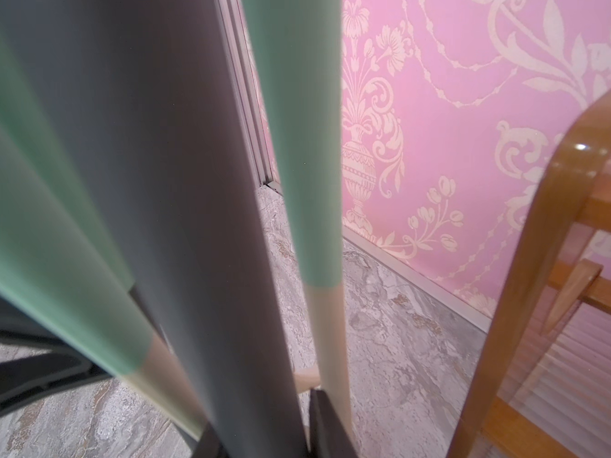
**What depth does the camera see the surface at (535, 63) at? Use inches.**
The depth of the surface at (535, 63) is 10.8 inches.

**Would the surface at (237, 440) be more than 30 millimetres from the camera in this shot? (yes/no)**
yes

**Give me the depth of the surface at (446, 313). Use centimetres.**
Along the camera's viewing axis, the surface at (446, 313) is 41.9 centimetres out.

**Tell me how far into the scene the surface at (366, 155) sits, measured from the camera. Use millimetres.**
Relative to the camera, the surface at (366, 155) sits at a depth of 476 millimetres.

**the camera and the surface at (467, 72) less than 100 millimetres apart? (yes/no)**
no

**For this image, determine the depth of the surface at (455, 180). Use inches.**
The camera sees the surface at (455, 180) at a depth of 14.8 inches.

